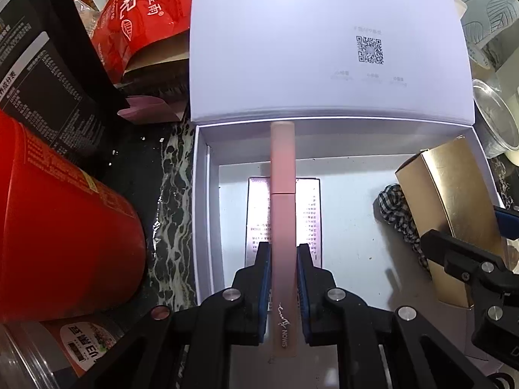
1. How wide is the pink tube at (282, 220), so I know how far to open the claw? Reply in plain English.
That'd be about 1.3 cm.
2. What's the distance between the pink tube at (282, 220) and the open white box at (206, 206)? Reply in plain English.
About 4.7 cm, straight-line.
3. Checking: how far is the pink tube at (282, 220) from my camera right now? Reply in plain English.
It's about 11.2 cm away.
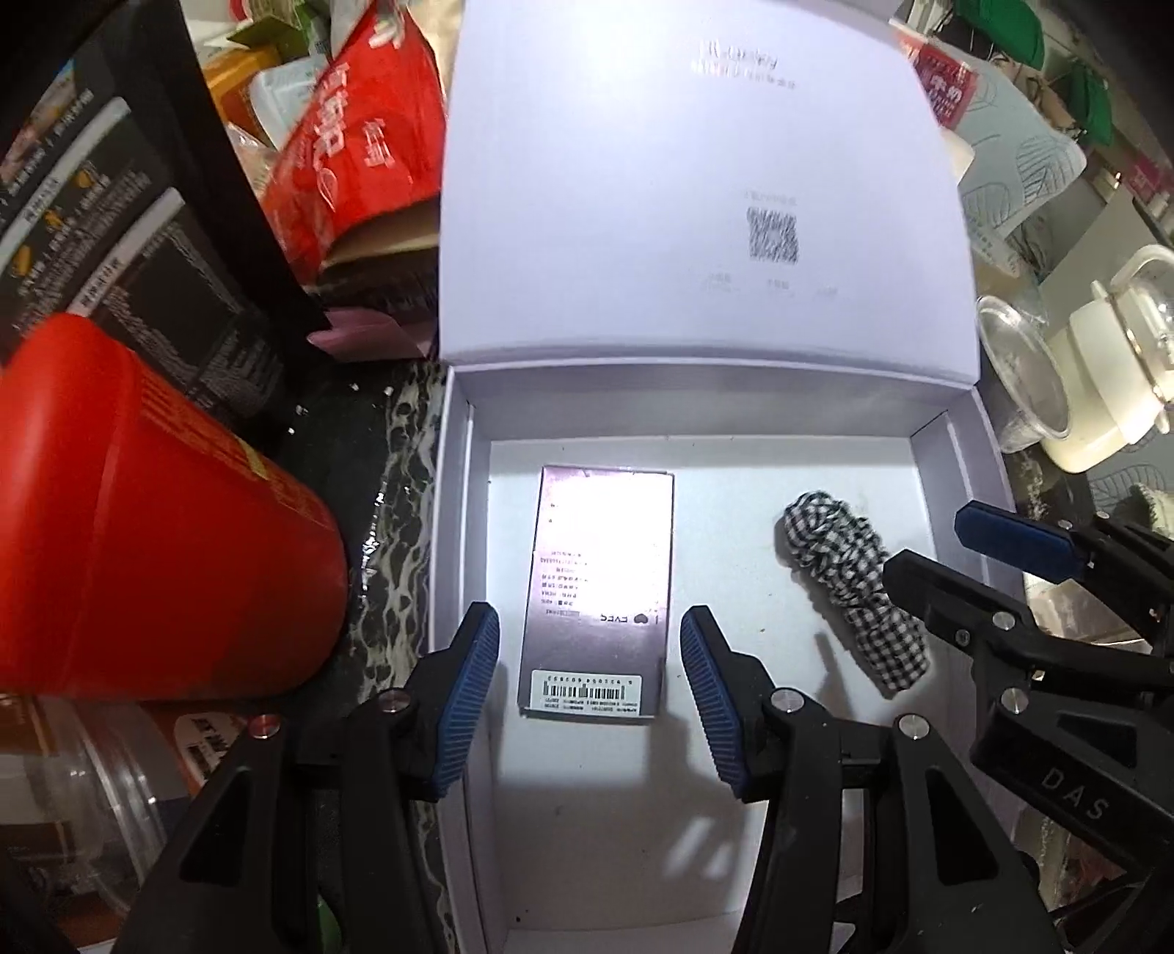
4. How wide is the purple carton at (597, 587), so I know how far to open the claw? Reply in plain English.
That'd be about 4.9 cm.
5. Checking: how far is the purple carton at (597, 587) from my camera right now? Reply in plain English.
It's about 15.3 cm away.
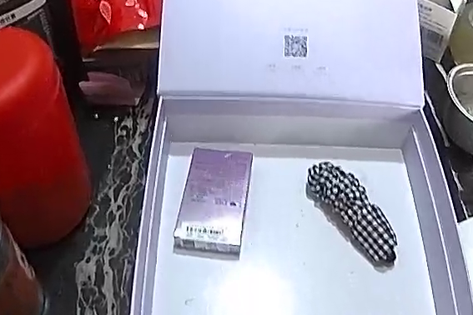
6. Checking: how far is the white gift box at (457, 254) from my camera right now? Reply in plain English.
It's about 33.4 cm away.
